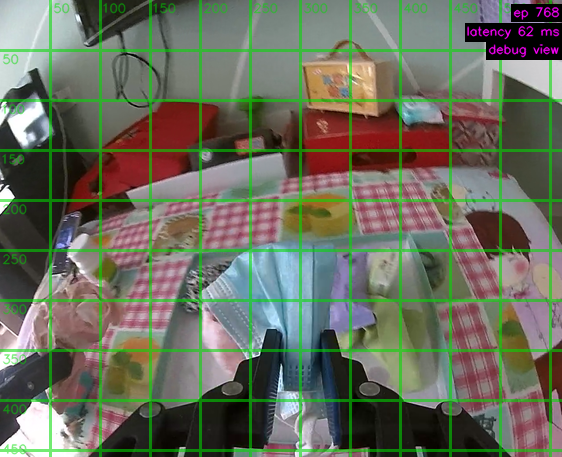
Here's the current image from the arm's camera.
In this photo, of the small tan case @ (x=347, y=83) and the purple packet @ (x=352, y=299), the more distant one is the small tan case.
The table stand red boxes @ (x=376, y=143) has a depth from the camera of 0.53 m.
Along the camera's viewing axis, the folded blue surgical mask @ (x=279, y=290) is 0.12 m out.
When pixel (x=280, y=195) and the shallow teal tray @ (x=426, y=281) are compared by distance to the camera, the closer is the shallow teal tray @ (x=426, y=281).
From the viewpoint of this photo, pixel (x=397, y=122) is 0.55 m away.
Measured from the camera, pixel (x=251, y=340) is 0.12 m away.
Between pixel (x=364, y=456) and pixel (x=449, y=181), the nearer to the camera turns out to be pixel (x=364, y=456).
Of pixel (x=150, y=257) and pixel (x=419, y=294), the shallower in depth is pixel (x=419, y=294).
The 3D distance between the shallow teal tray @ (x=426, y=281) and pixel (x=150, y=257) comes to 0.43 m.
